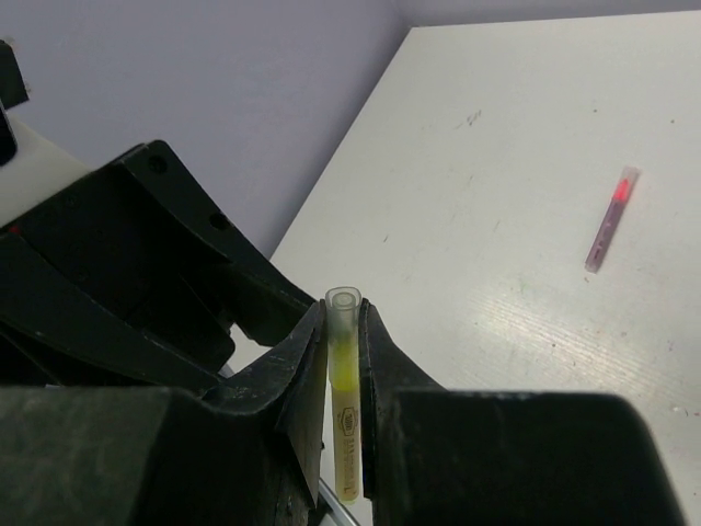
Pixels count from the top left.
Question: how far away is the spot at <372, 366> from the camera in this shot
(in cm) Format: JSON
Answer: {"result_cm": 9.1}

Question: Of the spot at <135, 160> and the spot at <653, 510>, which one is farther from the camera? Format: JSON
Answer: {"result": "spot at <135, 160>"}

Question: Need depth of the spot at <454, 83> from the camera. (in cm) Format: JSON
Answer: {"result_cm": 67.2}

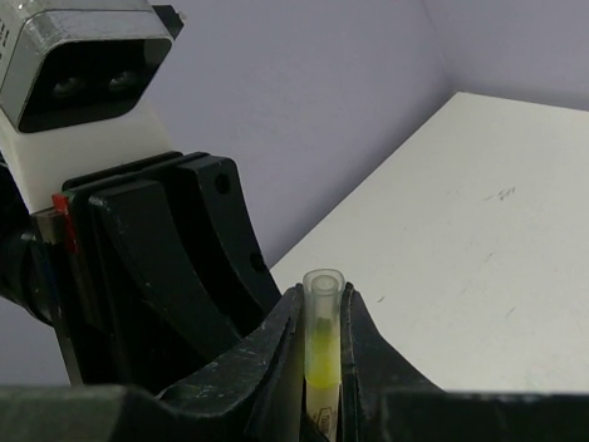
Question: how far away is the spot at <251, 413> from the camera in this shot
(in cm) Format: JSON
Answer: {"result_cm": 6.4}

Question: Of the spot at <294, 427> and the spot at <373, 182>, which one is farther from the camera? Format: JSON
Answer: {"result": "spot at <373, 182>"}

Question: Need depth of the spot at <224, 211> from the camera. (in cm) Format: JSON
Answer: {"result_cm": 18.4}

